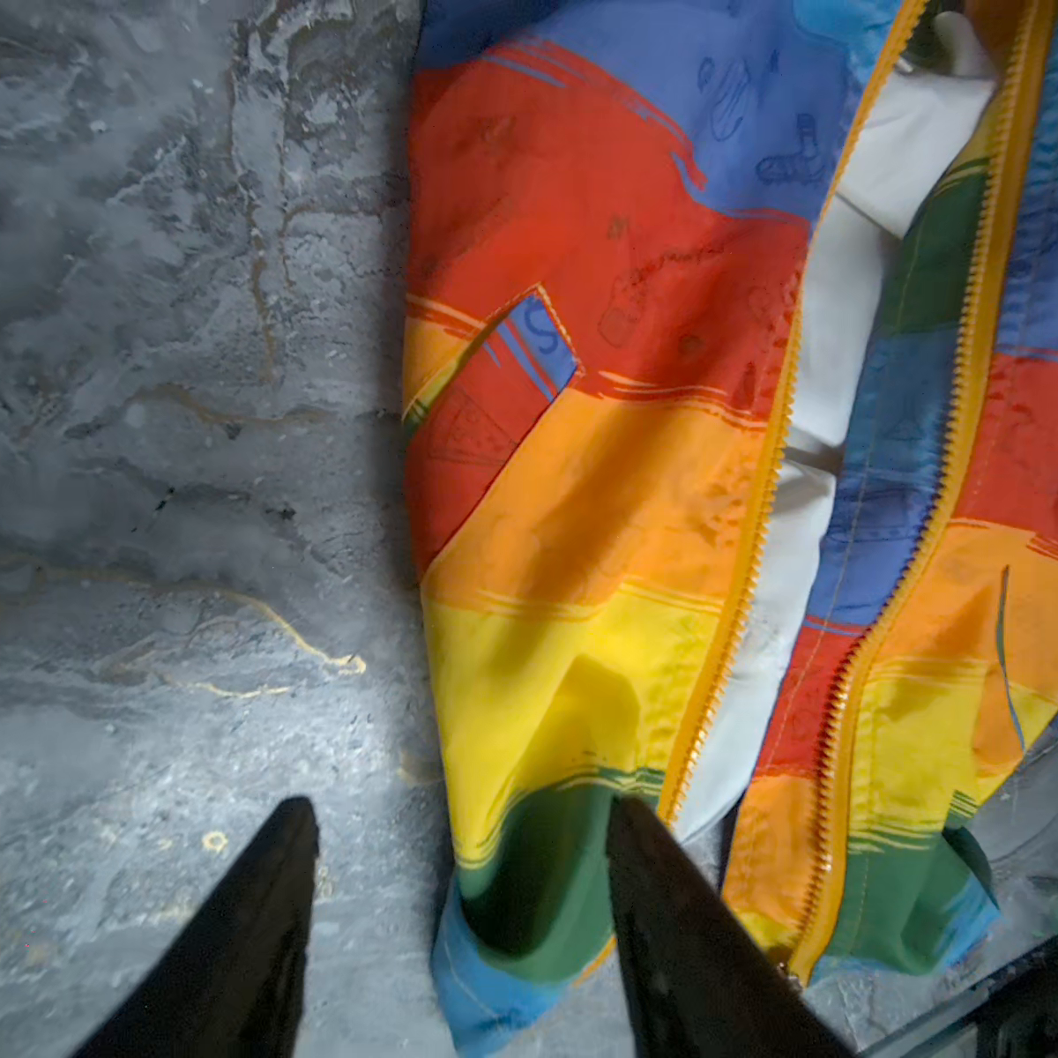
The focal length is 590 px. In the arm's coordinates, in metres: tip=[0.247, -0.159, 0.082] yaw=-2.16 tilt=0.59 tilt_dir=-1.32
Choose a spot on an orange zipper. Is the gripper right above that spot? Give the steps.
Orange zipper: pixel (1024, 71)
Where the gripper would land: (347, 687)
Offset right in the picture ≈ 0.213 m
Offset up in the picture ≈ 0.177 m
Picture right, in the arm's axes = (cos(yaw), sin(yaw)) = (cos(-2.16), sin(-2.16)) = (-0.556, -0.831)
Picture up, in the arm's axes = (-sin(yaw), cos(yaw)) = (0.831, -0.556)
Move = offset right × picture right + offset up × picture up = 0.213 × (-0.556, -0.831) + 0.177 × (0.831, -0.556) = (0.029, -0.275) m
Goal = tip + move = (0.247, -0.159) + (0.029, -0.275) = (0.276, -0.434) m
Length of the move = √(0.029² + (-0.275)²) = 0.277 m
Lined up (within 0.02 m)? 0.277 ≥ 0.02, so no
